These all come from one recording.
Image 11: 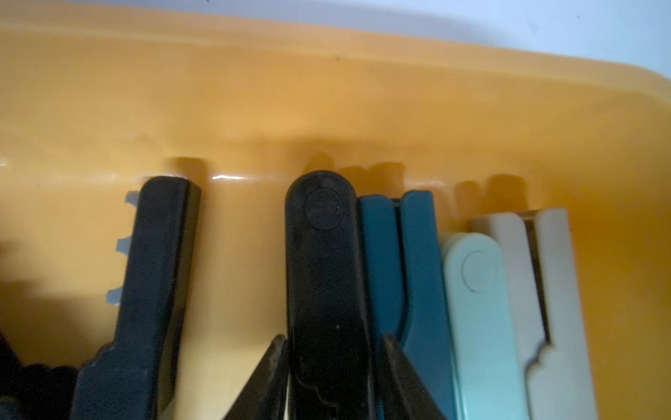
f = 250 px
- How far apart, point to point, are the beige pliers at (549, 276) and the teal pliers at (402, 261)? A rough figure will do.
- 0.07 meters
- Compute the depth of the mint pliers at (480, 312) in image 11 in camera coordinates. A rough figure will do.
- 0.11 meters
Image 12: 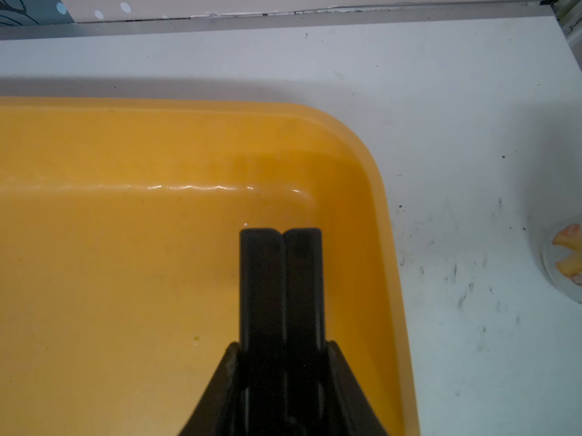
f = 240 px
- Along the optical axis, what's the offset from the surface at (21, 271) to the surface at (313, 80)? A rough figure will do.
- 0.07 meters
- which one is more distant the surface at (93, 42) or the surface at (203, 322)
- the surface at (93, 42)
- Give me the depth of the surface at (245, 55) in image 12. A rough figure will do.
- 0.23 meters
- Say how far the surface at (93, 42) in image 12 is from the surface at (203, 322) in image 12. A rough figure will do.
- 0.25 meters
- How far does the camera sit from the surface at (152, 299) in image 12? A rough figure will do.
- 0.17 meters
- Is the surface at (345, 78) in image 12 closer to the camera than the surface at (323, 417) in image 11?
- nope
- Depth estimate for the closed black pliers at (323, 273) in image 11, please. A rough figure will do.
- 0.10 meters
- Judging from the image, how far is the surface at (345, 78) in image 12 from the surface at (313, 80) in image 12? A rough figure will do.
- 0.03 meters
